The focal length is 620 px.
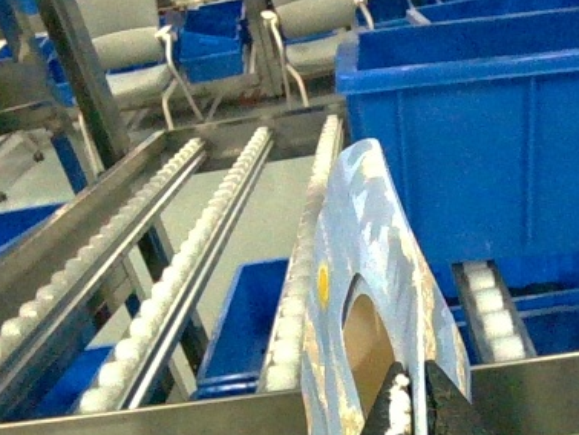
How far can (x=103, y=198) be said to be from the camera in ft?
3.326

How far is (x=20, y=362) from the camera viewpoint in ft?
2.112

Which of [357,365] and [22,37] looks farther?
[22,37]

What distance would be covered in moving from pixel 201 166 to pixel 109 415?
0.857 m

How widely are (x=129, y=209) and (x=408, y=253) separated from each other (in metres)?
0.894

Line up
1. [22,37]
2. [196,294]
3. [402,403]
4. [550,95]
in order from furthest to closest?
[22,37], [196,294], [550,95], [402,403]

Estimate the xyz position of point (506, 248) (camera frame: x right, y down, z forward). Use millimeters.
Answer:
(191, 27, 528)

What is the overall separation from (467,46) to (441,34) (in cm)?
3.9

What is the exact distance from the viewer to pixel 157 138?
1.220 metres

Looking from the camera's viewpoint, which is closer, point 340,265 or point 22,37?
point 340,265

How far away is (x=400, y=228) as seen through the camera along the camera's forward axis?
0.399ft

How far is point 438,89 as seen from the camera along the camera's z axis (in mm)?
470

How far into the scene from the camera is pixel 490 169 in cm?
49.5

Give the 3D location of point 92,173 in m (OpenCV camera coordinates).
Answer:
(-0.375, -0.084, 1.238)

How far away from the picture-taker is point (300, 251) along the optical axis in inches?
26.07

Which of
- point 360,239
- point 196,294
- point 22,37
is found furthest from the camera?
point 22,37

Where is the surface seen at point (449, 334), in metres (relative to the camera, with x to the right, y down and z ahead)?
(0.032, 0.023, 0.121)

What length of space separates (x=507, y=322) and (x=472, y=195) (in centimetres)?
10.9

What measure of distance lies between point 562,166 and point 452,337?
417mm

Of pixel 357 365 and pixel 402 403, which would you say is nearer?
pixel 402 403

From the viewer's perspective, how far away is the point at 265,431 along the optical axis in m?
0.425

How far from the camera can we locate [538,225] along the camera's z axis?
51.4 centimetres

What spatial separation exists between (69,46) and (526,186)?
827 millimetres
